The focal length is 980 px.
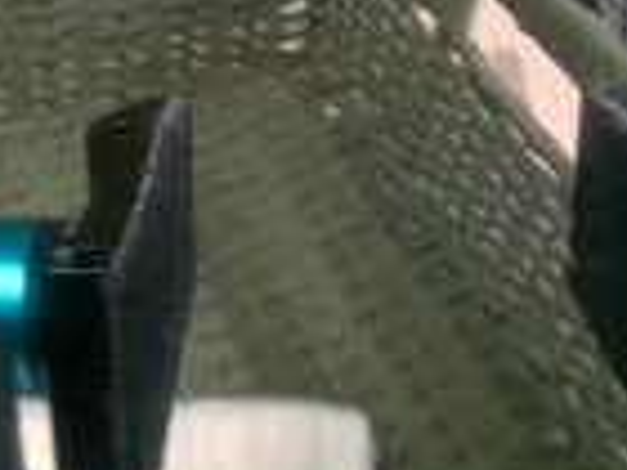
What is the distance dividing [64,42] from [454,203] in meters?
0.145

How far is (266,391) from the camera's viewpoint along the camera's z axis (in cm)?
29.9

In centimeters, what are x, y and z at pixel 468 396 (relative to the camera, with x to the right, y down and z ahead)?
(4.6, 4.8, 30.2)

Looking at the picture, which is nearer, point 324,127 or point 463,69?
point 463,69

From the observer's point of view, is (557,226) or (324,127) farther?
(324,127)

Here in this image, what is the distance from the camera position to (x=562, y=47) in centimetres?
24.7

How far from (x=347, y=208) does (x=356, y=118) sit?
40 millimetres

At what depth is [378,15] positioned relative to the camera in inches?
12.98

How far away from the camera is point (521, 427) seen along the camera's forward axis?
0.296 metres

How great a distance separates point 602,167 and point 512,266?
0.678 feet

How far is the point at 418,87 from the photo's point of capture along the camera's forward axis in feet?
1.055

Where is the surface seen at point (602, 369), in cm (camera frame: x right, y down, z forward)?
(8.0, 3.6, 27.6)

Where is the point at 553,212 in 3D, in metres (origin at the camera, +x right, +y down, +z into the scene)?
(0.067, -0.007, 0.278)

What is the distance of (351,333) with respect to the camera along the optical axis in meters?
0.313

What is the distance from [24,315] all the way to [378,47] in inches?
10.82

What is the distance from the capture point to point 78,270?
0.075 m

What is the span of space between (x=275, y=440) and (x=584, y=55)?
0.416 feet

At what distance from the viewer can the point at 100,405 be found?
0.079 m

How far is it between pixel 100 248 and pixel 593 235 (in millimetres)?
55

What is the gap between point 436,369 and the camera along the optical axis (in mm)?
307
